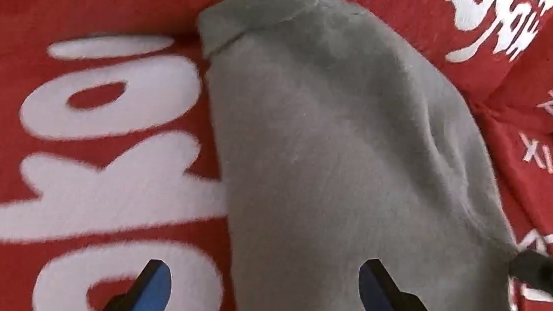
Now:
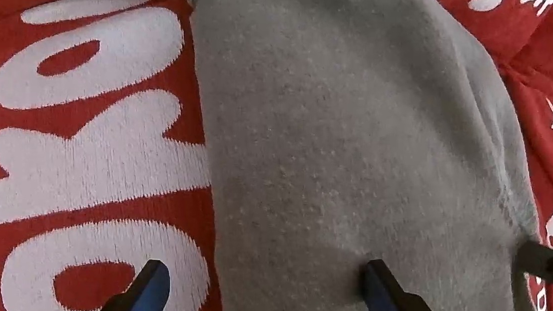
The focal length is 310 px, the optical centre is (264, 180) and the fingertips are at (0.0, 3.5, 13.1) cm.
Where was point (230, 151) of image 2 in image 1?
[241, 185]
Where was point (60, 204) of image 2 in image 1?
[92, 226]
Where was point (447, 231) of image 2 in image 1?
[424, 251]
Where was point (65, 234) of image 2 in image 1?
[97, 253]
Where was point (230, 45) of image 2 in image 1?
[240, 96]
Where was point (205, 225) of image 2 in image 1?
[222, 248]
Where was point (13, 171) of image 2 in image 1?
[45, 193]
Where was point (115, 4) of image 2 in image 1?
[138, 47]
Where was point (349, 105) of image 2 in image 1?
[336, 147]
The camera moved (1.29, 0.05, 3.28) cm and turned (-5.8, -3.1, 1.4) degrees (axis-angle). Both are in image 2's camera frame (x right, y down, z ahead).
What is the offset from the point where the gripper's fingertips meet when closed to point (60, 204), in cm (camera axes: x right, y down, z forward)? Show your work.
Same point in image 1: (92, 226)
Lens distortion: too large to triangulate
Depth by eye ~ 12.7 cm
Right of the camera ~ -10.0 cm
Down from the camera ~ 1.2 cm
From the fingertips = (right, down, depth) - fingertips = (-10.0, 1.2, 12.7) - (0.0, 3.5, 13.1) = (-10.0, -2.3, -0.4) cm
Would the fingertips close on that exact spot? no
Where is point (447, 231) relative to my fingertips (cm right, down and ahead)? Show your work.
Same point in image 1: (424, 251)
Lens distortion: too large to triangulate
Depth by eye ~ 12.2 cm
Right of the camera ~ 8.3 cm
Down from the camera ~ 2.3 cm
From the fingertips = (right, down, depth) - fingertips = (8.3, 2.3, 12.2) - (0.0, 3.5, 13.1) = (8.3, -1.2, -0.9) cm
Would the fingertips close on that exact spot? no
